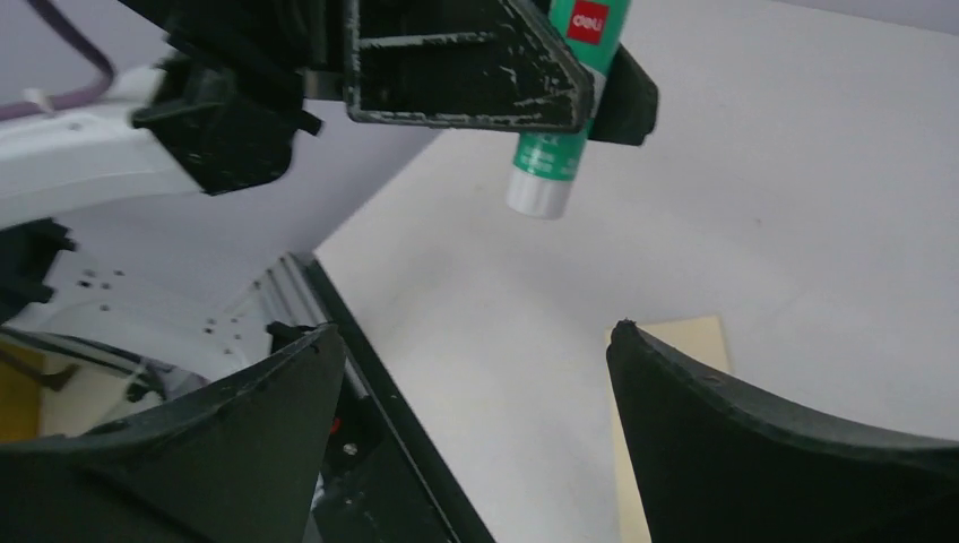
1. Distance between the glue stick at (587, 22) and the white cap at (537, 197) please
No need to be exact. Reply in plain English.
Close to 5cm.
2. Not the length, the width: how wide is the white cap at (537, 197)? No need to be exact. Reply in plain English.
Something like 1cm.
